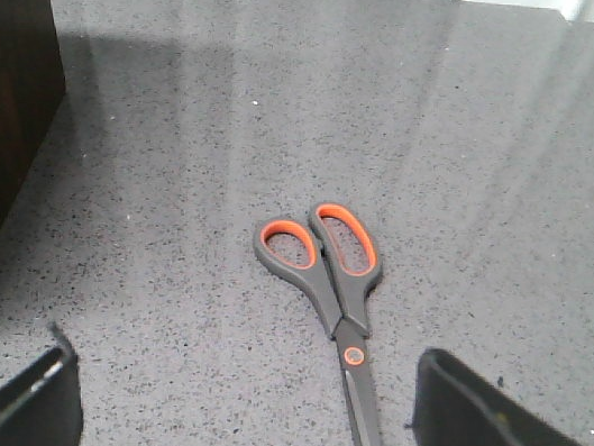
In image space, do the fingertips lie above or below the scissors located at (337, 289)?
below
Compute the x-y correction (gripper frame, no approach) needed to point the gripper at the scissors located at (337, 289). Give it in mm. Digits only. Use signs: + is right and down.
[+51, +75]
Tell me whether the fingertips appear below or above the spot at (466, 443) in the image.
above
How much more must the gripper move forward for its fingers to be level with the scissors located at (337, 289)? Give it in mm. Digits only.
197
